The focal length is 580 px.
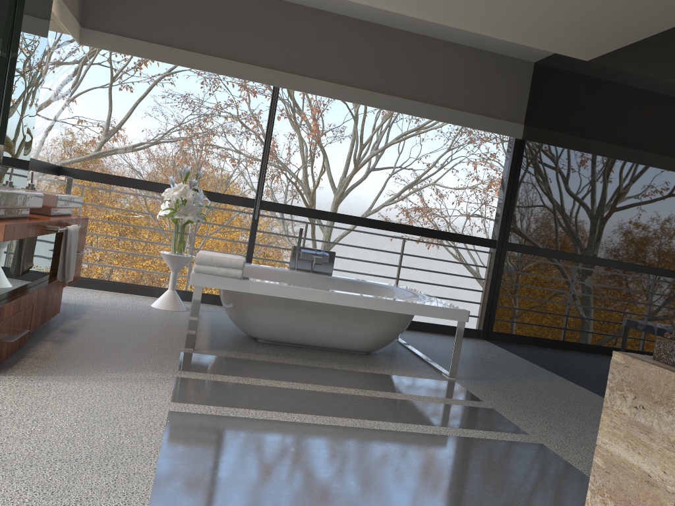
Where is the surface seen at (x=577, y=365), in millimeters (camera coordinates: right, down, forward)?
(1949, 962, 4754)

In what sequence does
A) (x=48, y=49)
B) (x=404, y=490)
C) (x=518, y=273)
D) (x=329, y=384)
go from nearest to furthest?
(x=404, y=490) → (x=329, y=384) → (x=518, y=273) → (x=48, y=49)

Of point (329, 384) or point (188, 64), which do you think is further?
point (188, 64)

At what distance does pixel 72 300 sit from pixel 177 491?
10.9ft

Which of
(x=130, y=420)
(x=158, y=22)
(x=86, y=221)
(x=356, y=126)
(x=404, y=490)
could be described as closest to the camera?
(x=404, y=490)

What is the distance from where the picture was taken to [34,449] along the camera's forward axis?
205 cm

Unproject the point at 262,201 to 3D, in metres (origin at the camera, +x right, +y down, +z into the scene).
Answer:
(-0.73, -0.44, 5.71)

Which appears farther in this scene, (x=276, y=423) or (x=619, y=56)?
(x=619, y=56)

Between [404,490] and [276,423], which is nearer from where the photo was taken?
[404,490]

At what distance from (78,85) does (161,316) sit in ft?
46.3

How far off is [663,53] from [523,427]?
301 cm

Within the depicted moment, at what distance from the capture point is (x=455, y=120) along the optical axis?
19.8 ft

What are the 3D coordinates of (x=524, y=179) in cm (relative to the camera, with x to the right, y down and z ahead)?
(192, -70, 602)

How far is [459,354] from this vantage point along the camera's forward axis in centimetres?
418

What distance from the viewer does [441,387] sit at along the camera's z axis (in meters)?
3.90

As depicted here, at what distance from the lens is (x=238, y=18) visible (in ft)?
18.1

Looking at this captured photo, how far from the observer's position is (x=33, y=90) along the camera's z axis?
4.19 m

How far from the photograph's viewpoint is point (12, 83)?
3733 mm

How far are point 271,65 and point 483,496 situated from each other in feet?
14.7

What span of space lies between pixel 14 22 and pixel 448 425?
3.60m

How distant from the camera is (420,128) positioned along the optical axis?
19.2 metres

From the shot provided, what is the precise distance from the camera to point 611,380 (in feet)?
5.97

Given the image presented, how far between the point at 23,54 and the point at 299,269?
8.81 ft
